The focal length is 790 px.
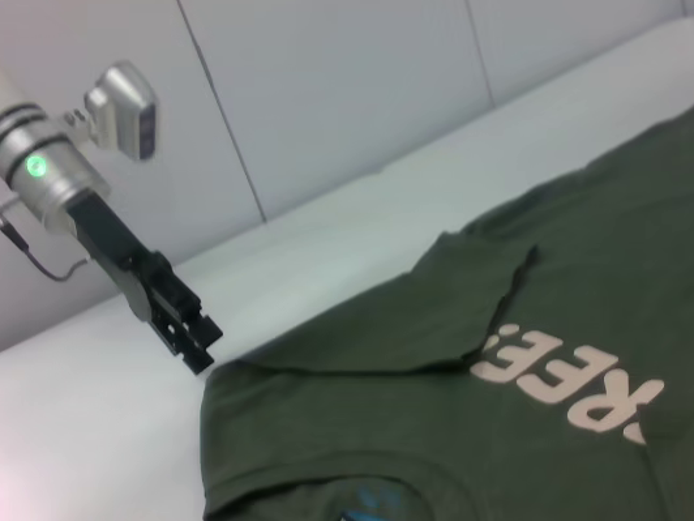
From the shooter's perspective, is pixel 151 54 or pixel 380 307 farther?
pixel 151 54

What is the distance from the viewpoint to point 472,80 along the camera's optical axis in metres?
1.12

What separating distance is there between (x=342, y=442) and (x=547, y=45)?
2.885ft

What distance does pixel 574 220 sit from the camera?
2.114ft

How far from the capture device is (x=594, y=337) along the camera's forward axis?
0.47 m

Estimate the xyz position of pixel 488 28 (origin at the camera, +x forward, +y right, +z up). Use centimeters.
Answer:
(111.5, 19.7, 32.3)

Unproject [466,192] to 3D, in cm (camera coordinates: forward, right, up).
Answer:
(81.8, 12.3, 7.0)

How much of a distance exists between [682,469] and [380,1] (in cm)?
81.3

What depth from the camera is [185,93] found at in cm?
93.5

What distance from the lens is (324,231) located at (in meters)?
0.86

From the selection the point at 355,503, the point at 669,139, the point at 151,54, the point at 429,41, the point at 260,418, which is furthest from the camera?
the point at 429,41

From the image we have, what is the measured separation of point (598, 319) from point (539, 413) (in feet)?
0.32

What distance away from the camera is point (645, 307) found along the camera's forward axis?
1.582ft

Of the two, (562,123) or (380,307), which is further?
(562,123)

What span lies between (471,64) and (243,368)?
687 millimetres

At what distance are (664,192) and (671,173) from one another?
0.146ft

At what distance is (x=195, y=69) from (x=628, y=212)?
21.19 inches

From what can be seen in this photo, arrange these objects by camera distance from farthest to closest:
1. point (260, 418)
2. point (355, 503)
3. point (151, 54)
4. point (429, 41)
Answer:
point (429, 41), point (151, 54), point (260, 418), point (355, 503)

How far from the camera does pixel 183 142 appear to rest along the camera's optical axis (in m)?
0.94

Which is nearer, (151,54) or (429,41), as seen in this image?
(151,54)

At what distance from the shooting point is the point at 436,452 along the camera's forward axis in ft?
1.36

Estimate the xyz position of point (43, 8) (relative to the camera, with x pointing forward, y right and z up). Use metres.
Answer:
(0.850, -0.321, 0.266)

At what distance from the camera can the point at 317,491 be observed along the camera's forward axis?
1.364 ft
